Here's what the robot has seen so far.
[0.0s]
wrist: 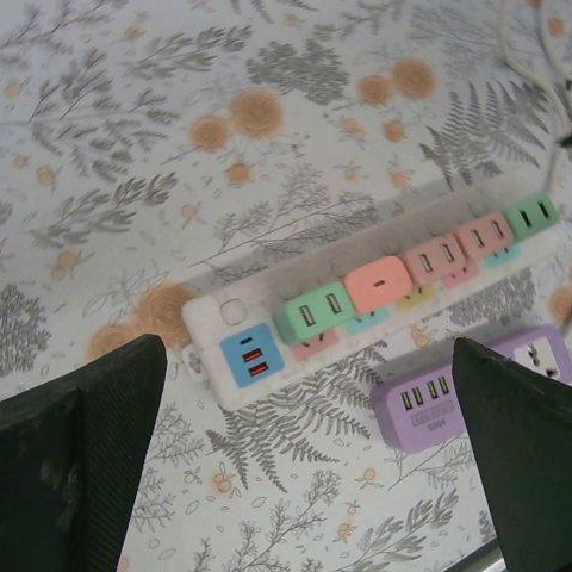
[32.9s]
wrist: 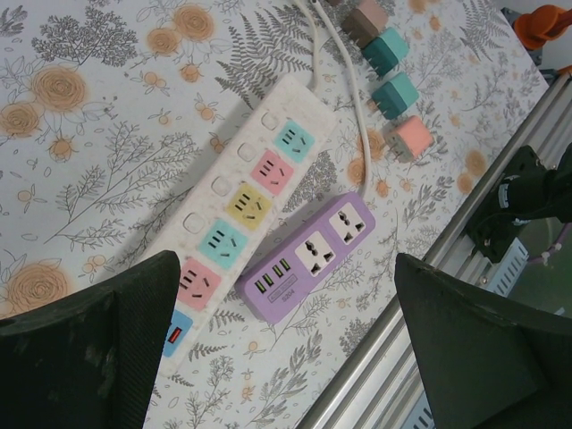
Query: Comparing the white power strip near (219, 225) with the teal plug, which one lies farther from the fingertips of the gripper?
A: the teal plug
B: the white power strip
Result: A
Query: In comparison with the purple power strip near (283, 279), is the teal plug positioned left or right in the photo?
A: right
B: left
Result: A
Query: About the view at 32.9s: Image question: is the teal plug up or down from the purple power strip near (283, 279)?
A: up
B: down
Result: A
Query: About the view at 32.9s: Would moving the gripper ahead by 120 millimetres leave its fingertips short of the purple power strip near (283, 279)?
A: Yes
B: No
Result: B
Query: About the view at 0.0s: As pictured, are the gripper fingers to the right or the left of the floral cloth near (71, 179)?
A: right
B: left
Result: A
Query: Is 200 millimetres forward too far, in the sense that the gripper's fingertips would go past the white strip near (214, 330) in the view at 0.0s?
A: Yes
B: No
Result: A
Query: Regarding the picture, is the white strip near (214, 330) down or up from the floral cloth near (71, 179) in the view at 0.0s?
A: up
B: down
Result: B
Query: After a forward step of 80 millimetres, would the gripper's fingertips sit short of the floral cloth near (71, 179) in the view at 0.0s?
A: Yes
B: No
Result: A
